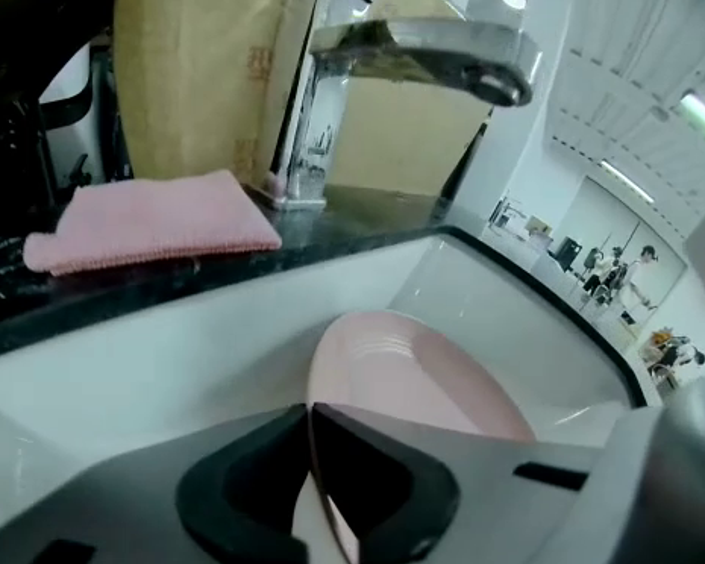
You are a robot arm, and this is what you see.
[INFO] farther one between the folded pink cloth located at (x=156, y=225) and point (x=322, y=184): point (x=322, y=184)
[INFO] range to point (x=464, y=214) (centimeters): 44
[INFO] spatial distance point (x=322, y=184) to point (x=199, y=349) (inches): 5
